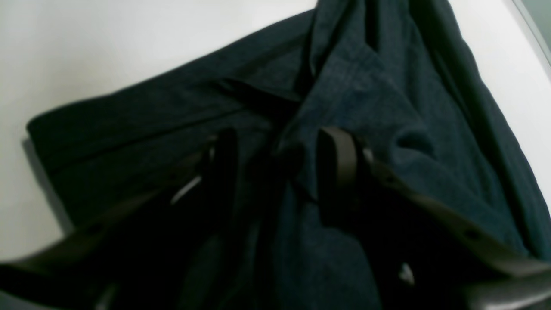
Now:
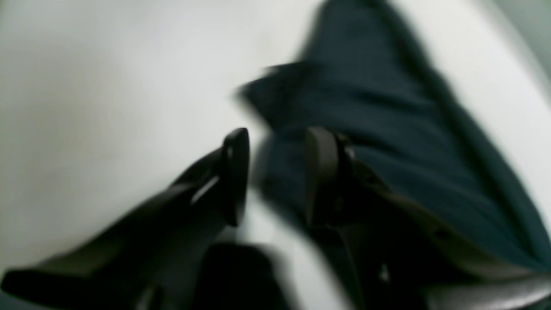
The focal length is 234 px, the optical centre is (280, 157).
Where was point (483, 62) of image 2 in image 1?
[497, 28]
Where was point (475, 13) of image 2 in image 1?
out of view
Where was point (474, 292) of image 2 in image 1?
on the gripper
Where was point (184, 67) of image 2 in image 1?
[91, 26]
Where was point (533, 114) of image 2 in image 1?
[546, 91]
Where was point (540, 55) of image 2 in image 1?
out of view
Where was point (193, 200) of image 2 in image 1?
on the gripper
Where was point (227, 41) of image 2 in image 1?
out of view
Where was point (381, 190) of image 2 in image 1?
on the gripper
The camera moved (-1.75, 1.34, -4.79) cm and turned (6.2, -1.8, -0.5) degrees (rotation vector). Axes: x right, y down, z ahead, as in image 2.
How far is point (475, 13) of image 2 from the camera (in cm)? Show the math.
In image 1: out of view, so can't triangulate
Estimated depth ≈ 41.2 cm
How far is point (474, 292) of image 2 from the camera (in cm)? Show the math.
In image 1: it moves with the camera, so can't triangulate
Estimated depth ≈ 4.3 cm
